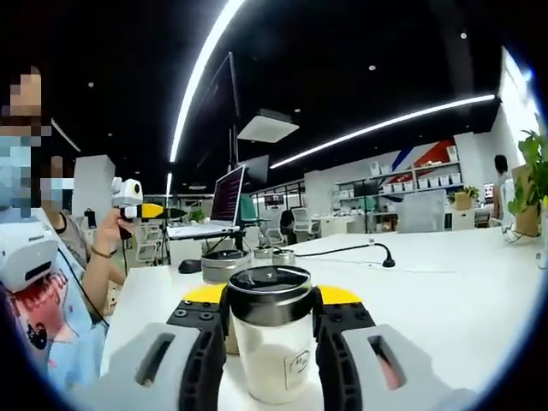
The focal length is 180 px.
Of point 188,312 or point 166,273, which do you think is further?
point 166,273

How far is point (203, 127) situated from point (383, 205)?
5.110 meters

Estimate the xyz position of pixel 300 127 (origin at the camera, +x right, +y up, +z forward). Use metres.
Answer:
(0.588, 1.652, 3.542)

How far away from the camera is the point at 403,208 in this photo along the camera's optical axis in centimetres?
121.4

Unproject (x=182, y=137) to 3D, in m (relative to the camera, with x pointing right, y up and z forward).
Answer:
(-1.917, 1.454, 3.340)

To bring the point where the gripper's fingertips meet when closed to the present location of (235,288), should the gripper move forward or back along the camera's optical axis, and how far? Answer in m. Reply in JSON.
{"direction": "back", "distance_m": 0.036}

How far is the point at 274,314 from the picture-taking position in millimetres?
81

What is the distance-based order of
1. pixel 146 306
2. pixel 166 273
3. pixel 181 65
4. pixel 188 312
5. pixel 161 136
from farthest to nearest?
1. pixel 161 136
2. pixel 181 65
3. pixel 166 273
4. pixel 146 306
5. pixel 188 312

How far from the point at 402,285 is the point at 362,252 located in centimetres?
33.6

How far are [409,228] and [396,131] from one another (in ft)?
12.527

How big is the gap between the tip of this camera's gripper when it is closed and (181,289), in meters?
0.333

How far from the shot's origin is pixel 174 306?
0.259 meters

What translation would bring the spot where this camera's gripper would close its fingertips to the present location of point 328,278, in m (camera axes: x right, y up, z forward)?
(0.120, -0.116, 0.255)

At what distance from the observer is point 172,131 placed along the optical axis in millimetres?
3066

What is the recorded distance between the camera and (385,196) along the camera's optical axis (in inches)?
174.67

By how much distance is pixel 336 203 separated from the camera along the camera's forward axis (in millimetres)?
5139

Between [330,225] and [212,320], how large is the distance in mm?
3513

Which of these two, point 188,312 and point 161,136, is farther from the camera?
point 161,136

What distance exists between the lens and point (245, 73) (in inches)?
75.91

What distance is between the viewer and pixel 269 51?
1579 millimetres

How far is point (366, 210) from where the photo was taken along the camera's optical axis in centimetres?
349.8

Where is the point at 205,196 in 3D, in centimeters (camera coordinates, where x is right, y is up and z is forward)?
(-220.5, 28.6, 564.5)

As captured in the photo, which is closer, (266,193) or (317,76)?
(317,76)

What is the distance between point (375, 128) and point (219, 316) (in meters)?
3.932

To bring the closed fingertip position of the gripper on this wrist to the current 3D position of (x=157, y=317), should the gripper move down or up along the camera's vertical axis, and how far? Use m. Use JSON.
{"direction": "down", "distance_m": 0.129}

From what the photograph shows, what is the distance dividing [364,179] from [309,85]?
3.516m

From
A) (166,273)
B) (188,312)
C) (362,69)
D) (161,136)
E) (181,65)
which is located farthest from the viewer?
(161,136)
